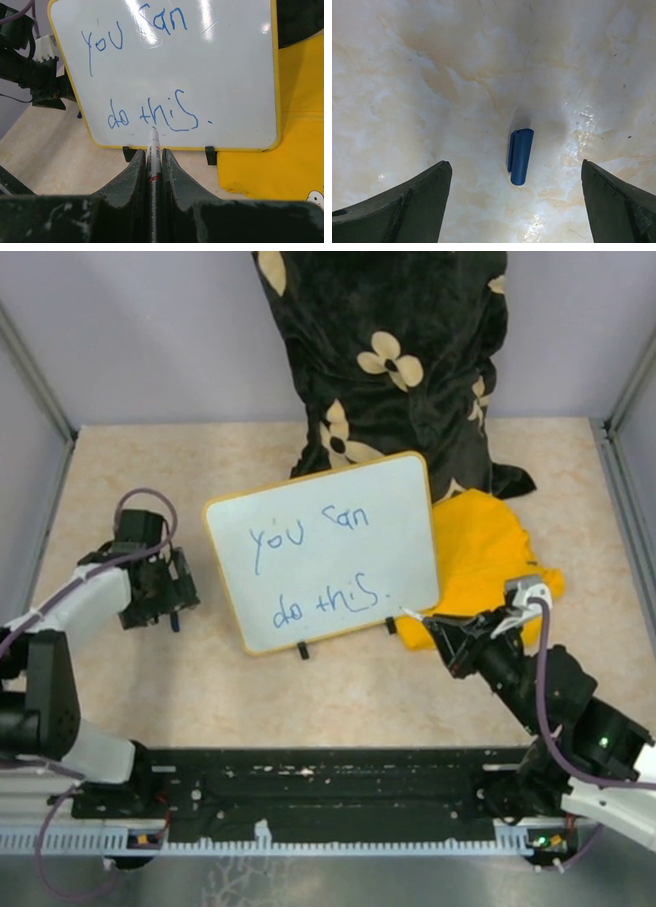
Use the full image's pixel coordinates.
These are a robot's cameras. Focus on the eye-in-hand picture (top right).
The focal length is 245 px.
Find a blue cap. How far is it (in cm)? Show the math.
Position in the image: (520, 153)
Edge pixels: (508, 154), (528, 157)
Span in pixels = sqrt((528 - 508)^2 + (157 - 154)^2) = 20 px
Real span: about 1.4 cm
Distance from the camera = focal length * real span / span in pixels = 245 * 1.4 / 20 = 17.1 cm
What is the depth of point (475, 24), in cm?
13.9
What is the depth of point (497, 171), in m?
0.181
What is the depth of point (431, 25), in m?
0.139
